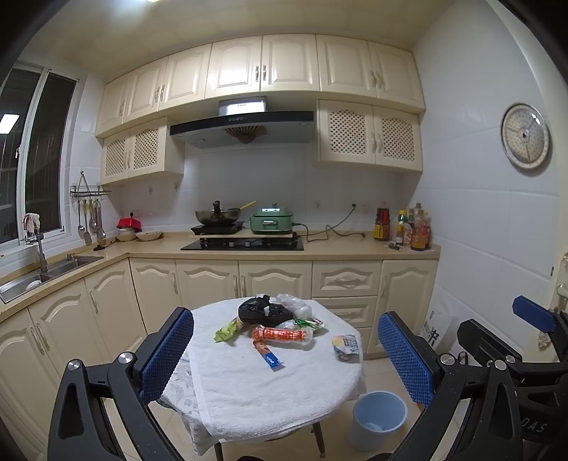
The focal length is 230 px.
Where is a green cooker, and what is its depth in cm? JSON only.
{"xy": [275, 220], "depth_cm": 124.6}
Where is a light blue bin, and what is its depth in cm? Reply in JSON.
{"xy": [379, 412], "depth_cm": 82.3}
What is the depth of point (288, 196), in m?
1.66
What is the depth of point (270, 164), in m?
1.62
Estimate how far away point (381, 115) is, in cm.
118.6
